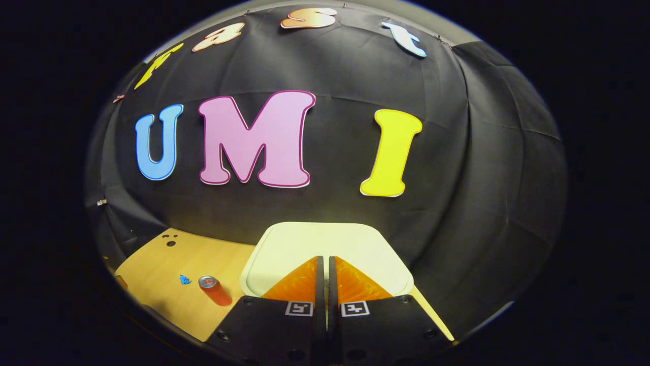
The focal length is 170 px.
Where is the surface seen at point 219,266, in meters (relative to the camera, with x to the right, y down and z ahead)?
(-0.390, 0.328, 0.440)

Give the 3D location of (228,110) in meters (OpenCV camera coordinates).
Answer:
(-0.268, -0.245, 0.342)

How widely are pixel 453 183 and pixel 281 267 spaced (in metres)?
0.66

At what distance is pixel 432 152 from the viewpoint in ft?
1.44

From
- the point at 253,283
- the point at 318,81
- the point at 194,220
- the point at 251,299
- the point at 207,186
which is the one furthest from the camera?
the point at 194,220

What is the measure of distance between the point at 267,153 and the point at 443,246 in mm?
772

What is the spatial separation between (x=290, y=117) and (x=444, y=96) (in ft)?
1.74

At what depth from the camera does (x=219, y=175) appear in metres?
0.42

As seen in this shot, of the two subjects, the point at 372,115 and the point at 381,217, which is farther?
the point at 381,217

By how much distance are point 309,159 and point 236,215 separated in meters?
0.34

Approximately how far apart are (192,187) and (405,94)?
2.525 feet

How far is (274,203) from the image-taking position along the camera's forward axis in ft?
1.57

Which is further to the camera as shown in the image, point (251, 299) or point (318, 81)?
point (318, 81)

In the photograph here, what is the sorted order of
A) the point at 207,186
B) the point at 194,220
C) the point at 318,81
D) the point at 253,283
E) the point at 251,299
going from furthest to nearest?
the point at 194,220 > the point at 207,186 > the point at 318,81 > the point at 253,283 > the point at 251,299

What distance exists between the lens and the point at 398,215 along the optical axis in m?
0.53

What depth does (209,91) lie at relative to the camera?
0.31 m

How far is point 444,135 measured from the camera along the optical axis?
41.7 centimetres

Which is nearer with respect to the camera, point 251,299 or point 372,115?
point 251,299

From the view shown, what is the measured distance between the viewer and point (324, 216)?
50.9 centimetres

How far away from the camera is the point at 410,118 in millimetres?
386

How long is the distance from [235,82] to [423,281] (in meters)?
1.16

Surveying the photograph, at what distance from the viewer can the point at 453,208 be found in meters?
0.50

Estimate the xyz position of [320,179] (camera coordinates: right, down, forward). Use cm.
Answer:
(-1.4, -2.7, 45.3)
